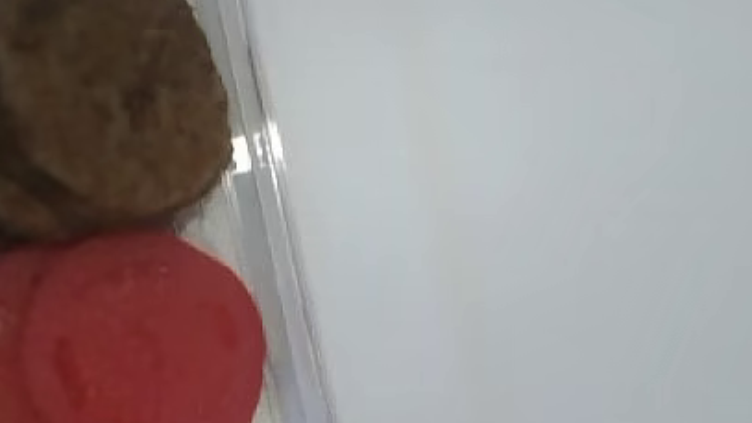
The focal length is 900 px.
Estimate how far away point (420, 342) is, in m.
0.317
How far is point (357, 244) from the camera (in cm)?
31.8
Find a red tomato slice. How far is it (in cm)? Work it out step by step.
Position in the image: (143, 346)
Endpoints: (23, 354), (263, 354)
Apparent size = 263 − 23 = 240 px
Physical size ≈ 8.0 cm
Distance from the camera = focal length × physical size ÷ apparent size = 900 × 8.0 ÷ 240 = 30.0 cm
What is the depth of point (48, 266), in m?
0.276
